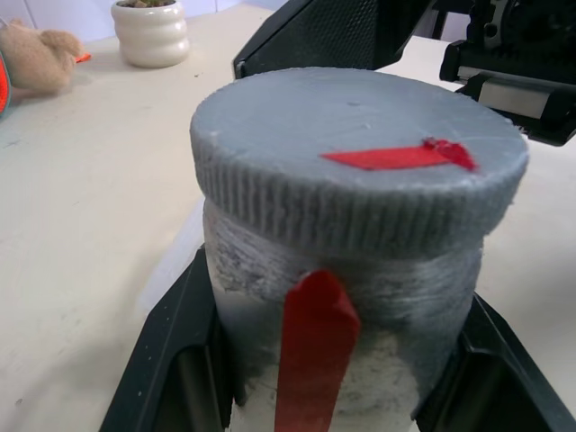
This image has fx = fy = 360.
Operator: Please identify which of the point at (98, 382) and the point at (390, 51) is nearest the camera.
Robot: the point at (390, 51)
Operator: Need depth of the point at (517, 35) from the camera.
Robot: around 10.0 centimetres
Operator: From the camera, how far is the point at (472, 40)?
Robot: around 10.9 centimetres
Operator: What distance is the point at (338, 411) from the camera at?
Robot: around 6.0 centimetres
